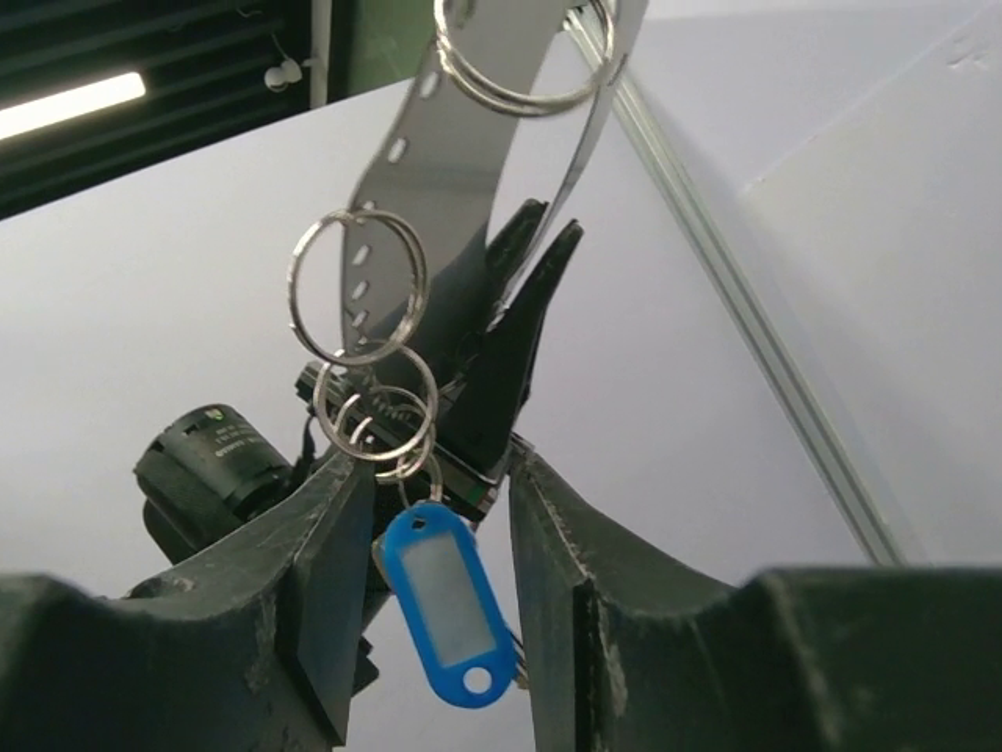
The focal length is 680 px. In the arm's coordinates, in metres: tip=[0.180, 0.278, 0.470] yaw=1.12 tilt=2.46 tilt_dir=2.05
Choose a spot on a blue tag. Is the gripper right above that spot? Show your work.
Blue tag: pixel (429, 555)
Where the gripper would land: (493, 578)
Error right in the image ≈ -0.010 m
Error up in the image ≈ 0.001 m
Image right, in the arm's axes = (cos(yaw), sin(yaw)) = (cos(1.12), sin(1.12)) = (0.436, 0.900)
Image up, in the arm's axes = (-sin(yaw), cos(yaw)) = (-0.900, 0.436)
Move = error right · image right + error up · image up = -0.010 · (0.436, 0.900) + 0.001 · (-0.900, 0.436) = (-0.005, -0.009) m
Target = tip + move = (0.180, 0.278) + (-0.005, -0.009) = (0.175, 0.269) m
Length of the move = √((-0.005)² + (-0.009)²) = 0.010 m
Lined up (within 0.02 m)? 0.010 < 0.02, so yes
